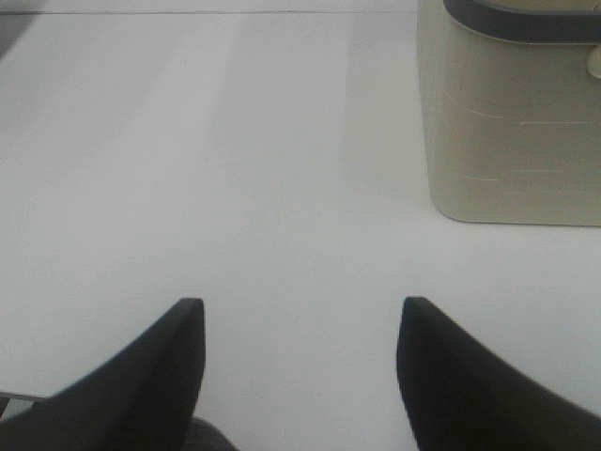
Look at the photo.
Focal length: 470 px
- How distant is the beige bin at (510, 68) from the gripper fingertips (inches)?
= 9.7
